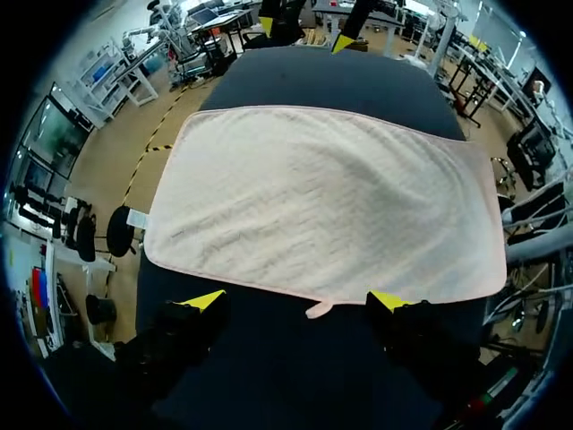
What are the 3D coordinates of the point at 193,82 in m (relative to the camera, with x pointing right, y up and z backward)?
(-1.230, 1.709, -1.601)

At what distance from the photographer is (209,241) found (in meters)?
0.267

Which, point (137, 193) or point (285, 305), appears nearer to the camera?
point (285, 305)

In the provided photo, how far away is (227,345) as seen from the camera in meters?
0.224

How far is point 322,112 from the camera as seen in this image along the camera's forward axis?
31.8cm

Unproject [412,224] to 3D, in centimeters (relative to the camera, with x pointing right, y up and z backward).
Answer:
(18.3, -0.3, -25.5)

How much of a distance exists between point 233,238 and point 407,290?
0.269 metres

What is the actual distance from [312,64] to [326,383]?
2.297 feet

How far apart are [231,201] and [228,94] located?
0.989ft

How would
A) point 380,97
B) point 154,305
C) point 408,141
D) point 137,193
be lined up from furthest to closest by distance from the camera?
point 137,193
point 380,97
point 408,141
point 154,305

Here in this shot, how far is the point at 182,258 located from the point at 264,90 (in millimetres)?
395

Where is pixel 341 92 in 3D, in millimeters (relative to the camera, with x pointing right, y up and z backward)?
(105, 290, -342)

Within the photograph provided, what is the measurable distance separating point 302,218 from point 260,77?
40.1cm

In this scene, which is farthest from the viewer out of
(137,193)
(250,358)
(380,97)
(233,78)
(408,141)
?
(137,193)

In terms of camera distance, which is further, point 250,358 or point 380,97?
point 380,97

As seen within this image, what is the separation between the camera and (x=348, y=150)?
293mm

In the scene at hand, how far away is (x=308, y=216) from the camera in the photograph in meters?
0.270

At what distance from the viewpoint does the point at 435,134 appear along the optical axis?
0.300m

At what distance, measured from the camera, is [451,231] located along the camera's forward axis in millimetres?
246

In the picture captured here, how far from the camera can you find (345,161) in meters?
0.289

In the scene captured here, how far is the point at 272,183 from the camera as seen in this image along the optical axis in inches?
11.33

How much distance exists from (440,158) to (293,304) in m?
0.378

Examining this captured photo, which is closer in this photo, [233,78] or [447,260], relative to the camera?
[447,260]
